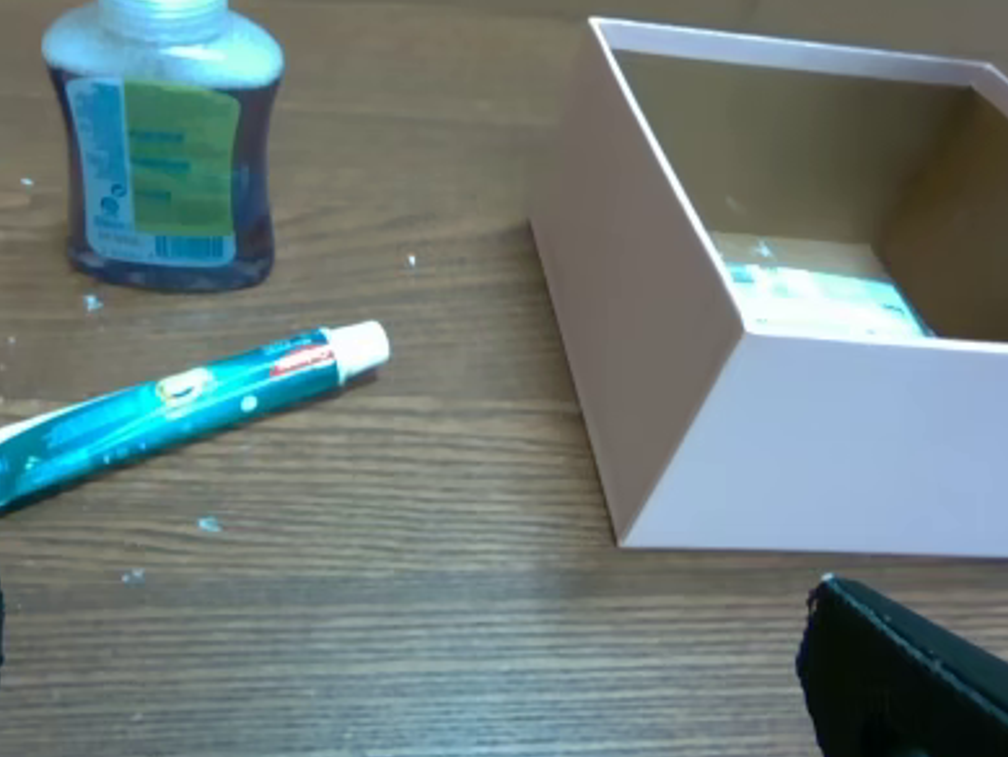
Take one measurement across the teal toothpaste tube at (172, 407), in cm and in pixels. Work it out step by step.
Real span ≈ 2.3 cm
Edge pixels: (162, 379), (186, 442)
Apparent span = √((186 - 162)² + (442 - 379)²) = 67 px
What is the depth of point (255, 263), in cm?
34.5
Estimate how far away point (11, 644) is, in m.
0.23
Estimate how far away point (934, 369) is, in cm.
22.3
